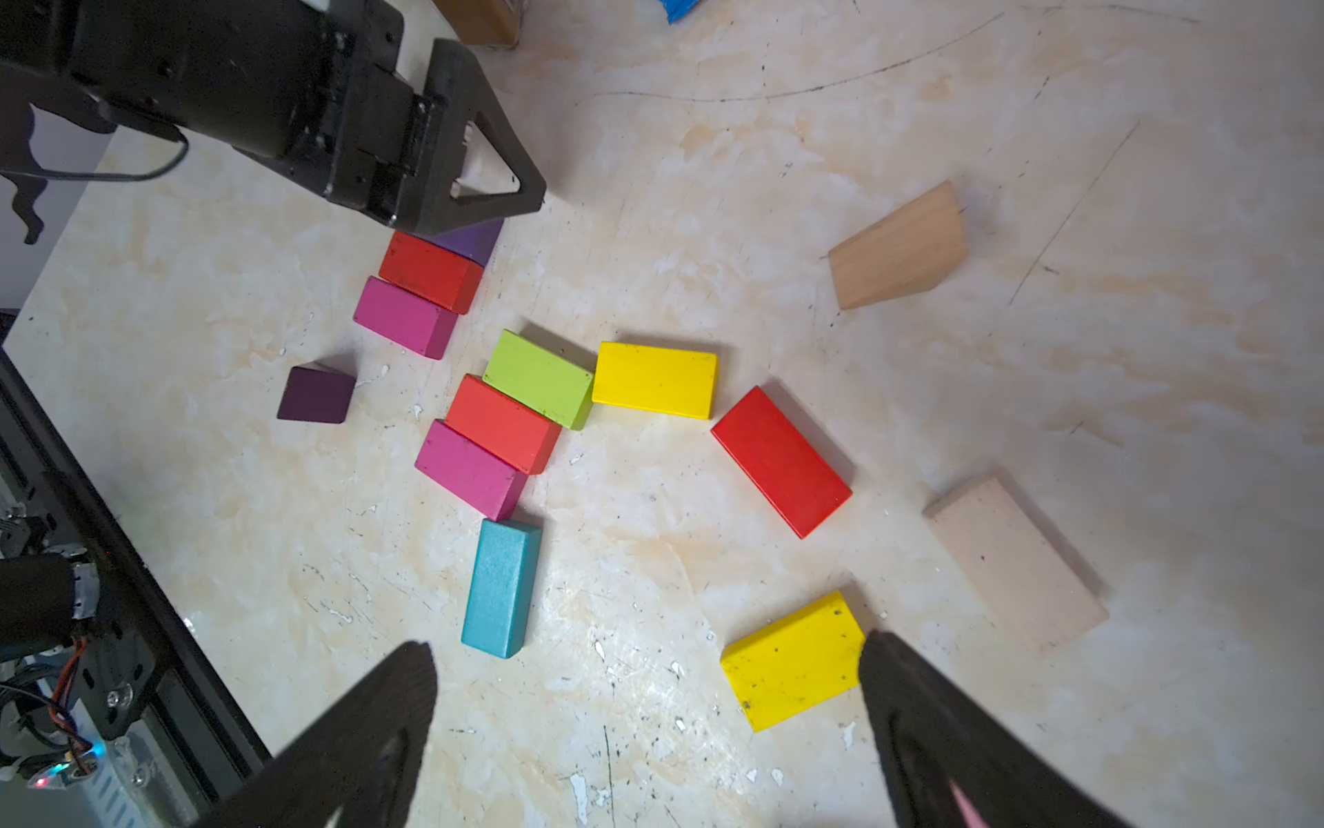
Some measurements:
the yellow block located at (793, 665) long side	6.1 centimetres
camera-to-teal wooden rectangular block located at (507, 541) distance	24.3 centimetres
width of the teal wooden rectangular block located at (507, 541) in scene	3.2 centimetres
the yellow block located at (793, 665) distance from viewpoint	20.0 centimetres
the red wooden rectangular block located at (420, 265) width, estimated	3.0 centimetres
